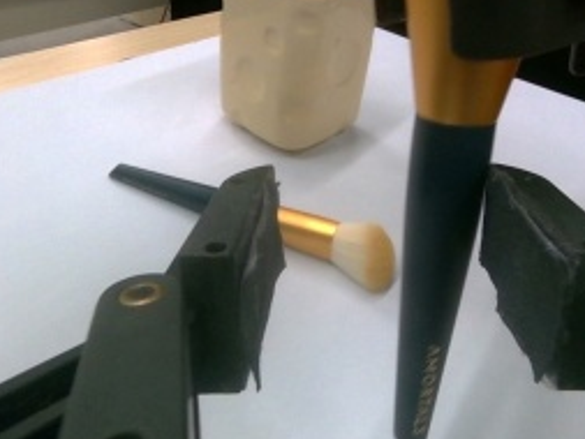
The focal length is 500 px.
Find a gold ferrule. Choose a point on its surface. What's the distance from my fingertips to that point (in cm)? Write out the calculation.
Where the fingertips would meet: pixel (379, 202), depth ≈ 11.2 cm
Gold ferrule: pixel (306, 229), depth ≈ 25.3 cm
Ahead = object depth − fingertip depth = 25.3 − 11.2 = 14.1 cm
Right of the fingertips ≈ -2.3 cm
Down from the fingertips ≈ 2.2 cm
Distance = √(ahead² + right² + down²) = √(14.1² + (-2.3)² + 2.2²) = 14.5 cm
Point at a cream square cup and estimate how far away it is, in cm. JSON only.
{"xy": [297, 17], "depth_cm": 27.8}
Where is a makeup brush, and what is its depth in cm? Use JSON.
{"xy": [347, 243], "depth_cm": 24.3}
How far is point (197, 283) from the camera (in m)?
0.072
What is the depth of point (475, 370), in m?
0.218
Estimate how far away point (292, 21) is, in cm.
28.0
